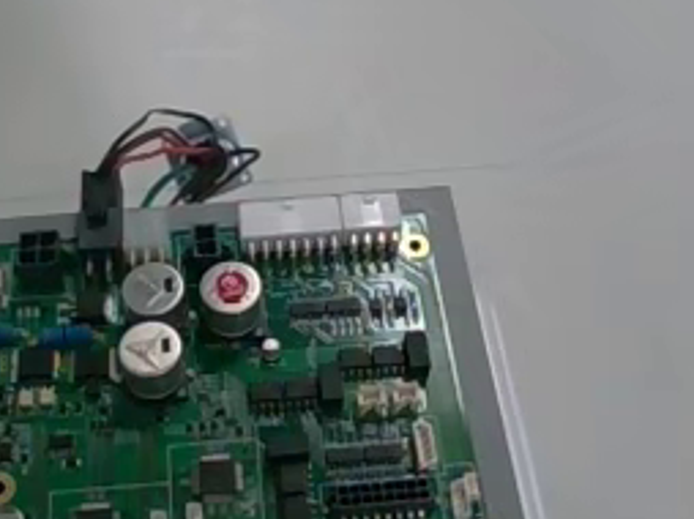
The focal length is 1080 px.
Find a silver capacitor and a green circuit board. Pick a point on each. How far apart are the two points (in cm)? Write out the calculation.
Silver capacitor: at (230, 299), depth ≈ 30.7 cm
Green circuit board: at (293, 493), depth ≈ 28.5 cm
Difference across the image ≈ 5.3 cm
Depth difference = 30.7 - 28.5 = 2.2 cm
Distance = √(difference across the image² + depth difference²) = √(5.3² + 2.2²) = 5.7 cm
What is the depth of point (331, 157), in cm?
54.5
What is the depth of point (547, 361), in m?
0.474
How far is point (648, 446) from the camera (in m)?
0.451
